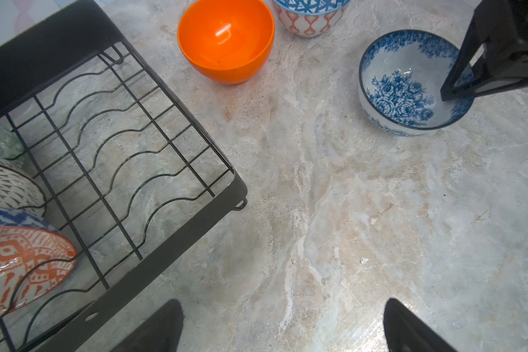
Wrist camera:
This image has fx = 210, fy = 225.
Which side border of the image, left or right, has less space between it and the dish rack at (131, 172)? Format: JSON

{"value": "left"}

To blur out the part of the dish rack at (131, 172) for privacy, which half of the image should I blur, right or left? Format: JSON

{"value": "left"}

